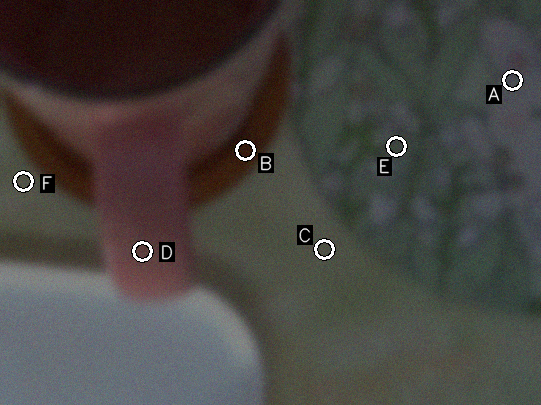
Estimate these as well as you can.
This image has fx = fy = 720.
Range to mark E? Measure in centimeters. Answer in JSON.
{"estimate_cm": 28.1}
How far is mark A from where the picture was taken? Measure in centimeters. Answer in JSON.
{"estimate_cm": 28.8}
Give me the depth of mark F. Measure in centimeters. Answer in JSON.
{"estimate_cm": 26.7}
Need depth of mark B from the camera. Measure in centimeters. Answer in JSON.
{"estimate_cm": 26.7}
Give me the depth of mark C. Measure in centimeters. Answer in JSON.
{"estimate_cm": 27.6}
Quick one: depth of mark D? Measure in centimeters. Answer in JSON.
{"estimate_cm": 15.5}
